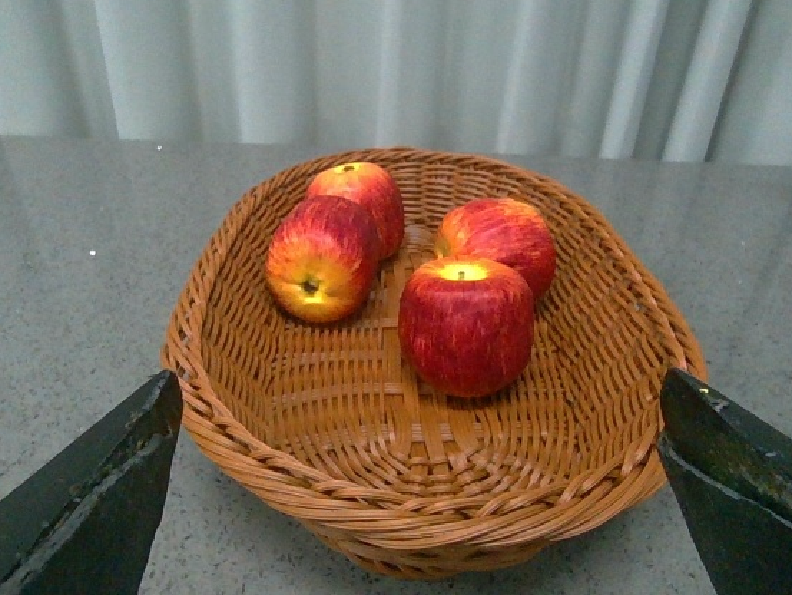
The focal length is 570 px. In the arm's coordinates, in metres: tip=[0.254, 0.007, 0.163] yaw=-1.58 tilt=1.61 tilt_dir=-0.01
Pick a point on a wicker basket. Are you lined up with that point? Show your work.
Wicker basket: at (423, 483)
Spot straight below the gripper: below the picture
Error right in the picture ≈ 0.021 m
Error up in the picture ≈ 0.092 m
Picture right, in the arm's axes = (cos(yaw), sin(yaw)) = (cos(-1.58), sin(-1.58)) = (-0.009, -1.000)
Picture up, in the arm's axes = (-sin(yaw), cos(yaw)) = (1.000, -0.009)
Move = error right * picture right + error up * picture up = 0.021 * (-0.009, -1.000) + 0.092 * (1.000, -0.009) = (0.092, -0.022) m
Target = tip + move = (0.254, 0.007) + (0.092, -0.022) = (0.346, -0.015) m
Distance to move = sqrt(0.092^2 + (-0.022)^2) = 0.095 m
Lined up (within 0.02 m)? 0.095 >= 0.02, so no
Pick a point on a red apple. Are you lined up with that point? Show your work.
Red apple: at (321, 261)
Spot straight below the gripper: below the picture
Error right in the picture ≈ -0.029 m
Error up in the picture ≈ 0.199 m
Picture right, in the arm's axes = (cos(yaw), sin(yaw)) = (cos(-1.58), sin(-1.58)) = (-0.009, -1.000)
Picture up, in the arm's axes = (-sin(yaw), cos(yaw)) = (1.000, -0.009)
Move = error right * picture right + error up * picture up = -0.029 * (-0.009, -1.000) + 0.199 * (1.000, -0.009) = (0.199, 0.027) m
Target = tip + move = (0.254, 0.007) + (0.199, 0.027) = (0.453, 0.034) m
Distance to move = sqrt(0.199^2 + 0.027^2) = 0.201 m
Lined up (within 0.02 m)? 0.201 >= 0.02, so no
